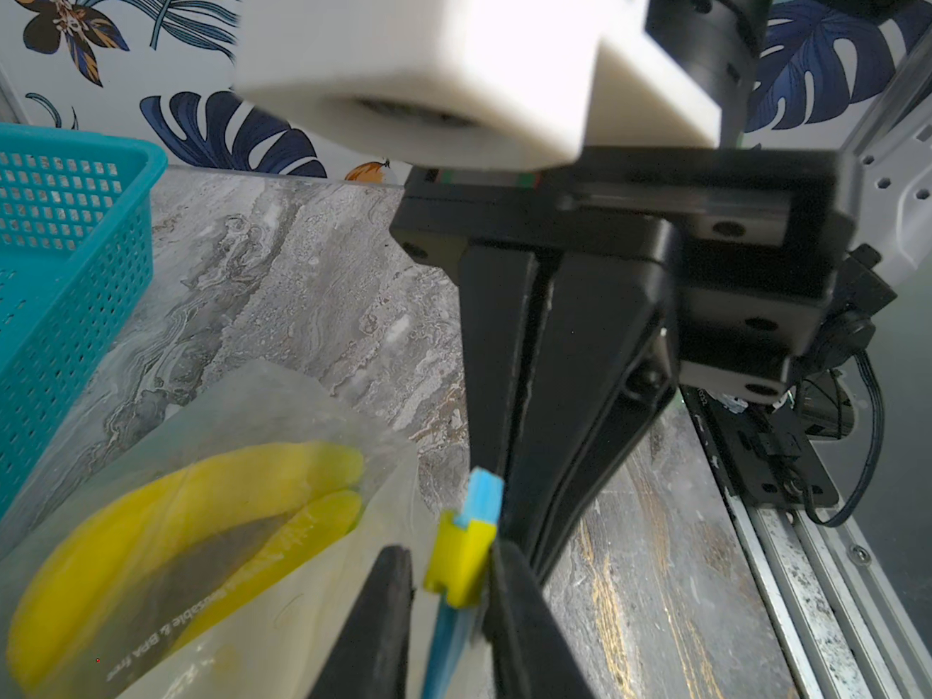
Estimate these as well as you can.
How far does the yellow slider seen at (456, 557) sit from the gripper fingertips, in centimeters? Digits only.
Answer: 0.9
